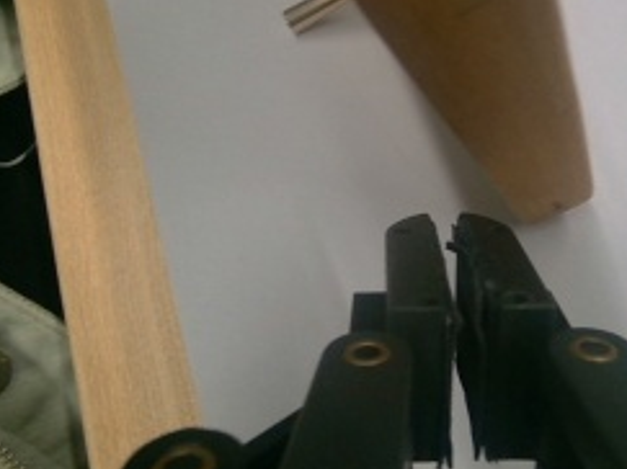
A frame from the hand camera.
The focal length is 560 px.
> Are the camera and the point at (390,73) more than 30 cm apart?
No
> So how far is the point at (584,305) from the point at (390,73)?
Roughly 9.1 cm
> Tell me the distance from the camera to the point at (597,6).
Roughly 17.7 cm
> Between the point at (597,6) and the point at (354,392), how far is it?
Roughly 17.5 cm
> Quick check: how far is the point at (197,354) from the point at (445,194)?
Roughly 8.0 cm
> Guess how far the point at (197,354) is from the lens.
Roughly 15.0 cm
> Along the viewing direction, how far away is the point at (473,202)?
Roughly 15.9 cm
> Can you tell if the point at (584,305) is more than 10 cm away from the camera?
Yes
